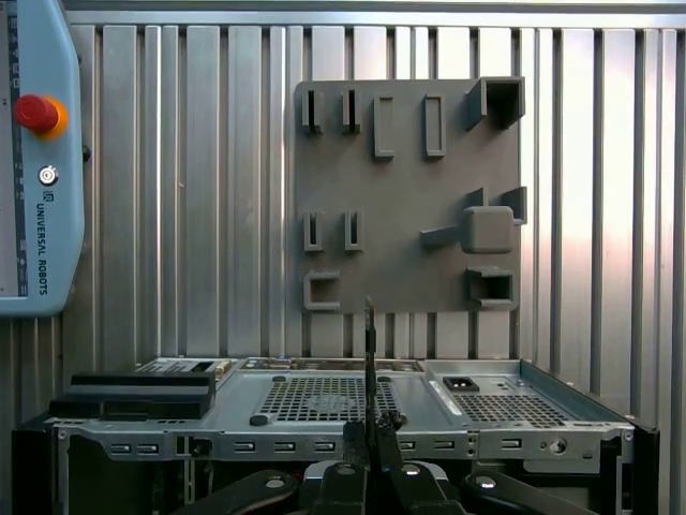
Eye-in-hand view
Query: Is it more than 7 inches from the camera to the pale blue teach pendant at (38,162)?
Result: yep
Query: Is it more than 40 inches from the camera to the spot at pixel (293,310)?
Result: nope
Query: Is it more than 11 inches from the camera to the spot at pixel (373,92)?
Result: yep
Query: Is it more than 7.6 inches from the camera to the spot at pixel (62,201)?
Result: yep
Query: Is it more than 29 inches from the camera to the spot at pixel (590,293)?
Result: nope
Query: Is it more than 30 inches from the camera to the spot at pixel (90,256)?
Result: nope
